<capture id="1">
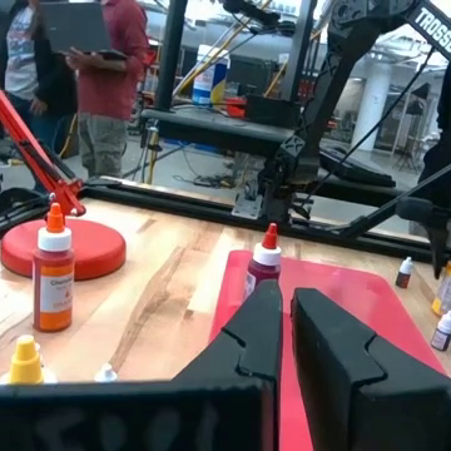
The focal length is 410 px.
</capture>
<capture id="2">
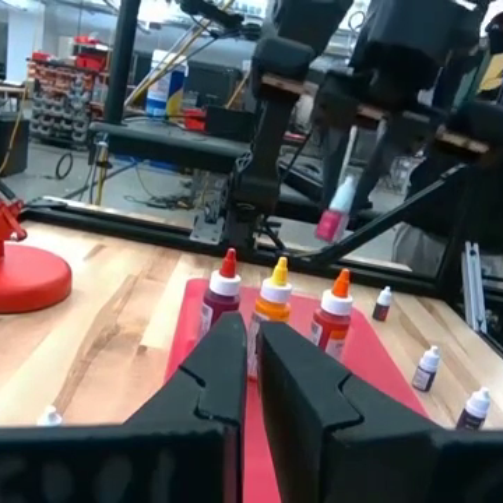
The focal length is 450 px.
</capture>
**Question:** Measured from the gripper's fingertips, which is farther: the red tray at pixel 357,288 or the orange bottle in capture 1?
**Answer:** red tray

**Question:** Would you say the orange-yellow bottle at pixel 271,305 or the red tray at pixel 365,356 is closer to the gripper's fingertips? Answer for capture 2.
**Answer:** orange-yellow bottle

